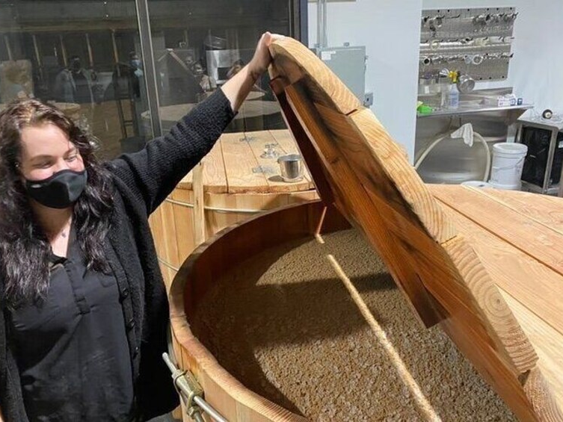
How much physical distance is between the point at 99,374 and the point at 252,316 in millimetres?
500

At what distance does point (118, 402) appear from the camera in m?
1.36

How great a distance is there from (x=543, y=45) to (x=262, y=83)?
12.2 feet

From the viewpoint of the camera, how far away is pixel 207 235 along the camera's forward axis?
2178mm

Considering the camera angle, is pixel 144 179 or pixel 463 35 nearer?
pixel 144 179

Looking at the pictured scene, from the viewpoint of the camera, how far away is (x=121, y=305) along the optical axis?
4.27 feet

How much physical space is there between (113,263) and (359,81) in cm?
268

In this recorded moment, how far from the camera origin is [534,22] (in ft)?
17.2

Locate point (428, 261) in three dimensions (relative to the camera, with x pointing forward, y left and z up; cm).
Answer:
(61, -19, -7)

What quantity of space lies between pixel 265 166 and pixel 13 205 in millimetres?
1343

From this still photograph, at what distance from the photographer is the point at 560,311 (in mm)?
941

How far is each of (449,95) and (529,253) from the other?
4.23 m

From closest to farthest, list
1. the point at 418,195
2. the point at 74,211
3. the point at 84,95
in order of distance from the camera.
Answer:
the point at 418,195
the point at 74,211
the point at 84,95

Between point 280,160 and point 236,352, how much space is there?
1.21 meters

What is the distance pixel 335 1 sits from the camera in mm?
3491

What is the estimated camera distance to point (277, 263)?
143 cm

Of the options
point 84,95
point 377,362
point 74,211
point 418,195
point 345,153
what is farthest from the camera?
point 84,95

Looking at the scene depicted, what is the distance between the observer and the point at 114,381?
52.4 inches

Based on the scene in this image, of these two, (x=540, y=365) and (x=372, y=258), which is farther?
(x=372, y=258)

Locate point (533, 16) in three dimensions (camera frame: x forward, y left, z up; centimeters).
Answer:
(521, -280, 217)

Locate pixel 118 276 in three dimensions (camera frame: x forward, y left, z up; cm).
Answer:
(128, 45, -18)

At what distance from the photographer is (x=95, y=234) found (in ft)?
4.11

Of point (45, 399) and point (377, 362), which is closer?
point (377, 362)
